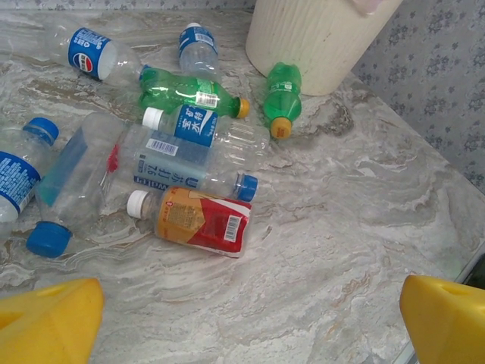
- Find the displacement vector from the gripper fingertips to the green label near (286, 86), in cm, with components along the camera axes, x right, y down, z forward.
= (6.3, -18.7, 37.8)
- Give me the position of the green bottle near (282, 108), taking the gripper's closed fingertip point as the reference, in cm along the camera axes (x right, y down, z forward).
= (5.4, -14.9, 36.3)
